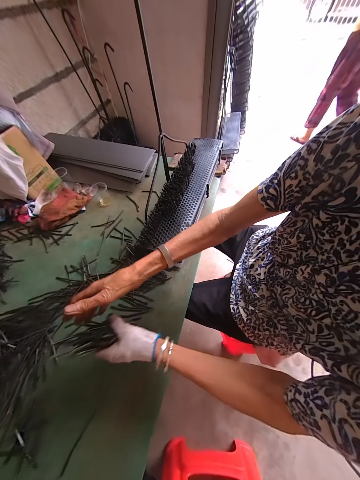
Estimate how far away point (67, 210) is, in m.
0.607
